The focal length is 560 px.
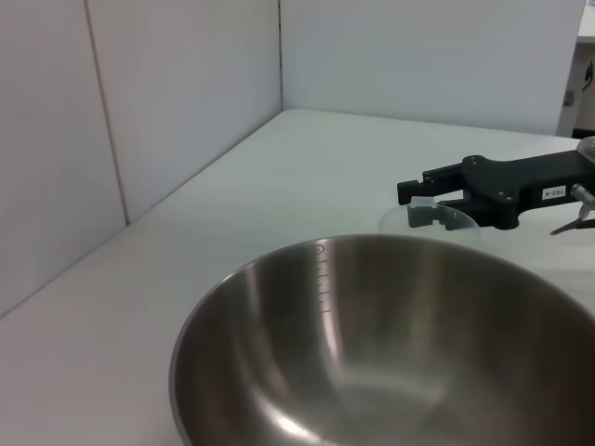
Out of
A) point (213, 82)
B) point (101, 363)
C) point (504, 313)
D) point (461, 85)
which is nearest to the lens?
point (504, 313)

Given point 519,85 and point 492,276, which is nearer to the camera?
point 492,276

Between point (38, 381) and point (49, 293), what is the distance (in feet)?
0.35

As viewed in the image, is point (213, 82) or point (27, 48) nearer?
point (27, 48)

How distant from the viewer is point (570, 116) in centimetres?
160.6

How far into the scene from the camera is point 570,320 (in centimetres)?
31.9

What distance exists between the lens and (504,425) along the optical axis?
340 mm

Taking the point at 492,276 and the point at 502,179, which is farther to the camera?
the point at 502,179

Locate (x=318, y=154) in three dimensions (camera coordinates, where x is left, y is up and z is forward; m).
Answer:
(-0.035, 0.091, 0.722)

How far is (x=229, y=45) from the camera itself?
0.70 metres

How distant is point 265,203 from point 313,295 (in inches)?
9.95

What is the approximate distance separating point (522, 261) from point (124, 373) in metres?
0.34

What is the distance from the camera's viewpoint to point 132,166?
57.1 cm

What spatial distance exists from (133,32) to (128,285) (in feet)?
0.78

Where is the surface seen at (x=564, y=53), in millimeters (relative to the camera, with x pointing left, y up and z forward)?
(-337, 213, 706)

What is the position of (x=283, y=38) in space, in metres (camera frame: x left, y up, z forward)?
(0.012, 0.274, 0.833)

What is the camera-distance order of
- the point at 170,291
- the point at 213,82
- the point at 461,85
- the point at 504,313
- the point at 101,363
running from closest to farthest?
the point at 504,313 → the point at 101,363 → the point at 170,291 → the point at 213,82 → the point at 461,85

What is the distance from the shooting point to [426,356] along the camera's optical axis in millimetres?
380

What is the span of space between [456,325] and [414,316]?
1.09 inches

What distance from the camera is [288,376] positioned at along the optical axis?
1.200 ft

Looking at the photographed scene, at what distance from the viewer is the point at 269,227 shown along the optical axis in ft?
1.86

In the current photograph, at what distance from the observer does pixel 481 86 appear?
762 mm

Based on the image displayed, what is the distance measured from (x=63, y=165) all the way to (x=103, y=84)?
0.09 meters
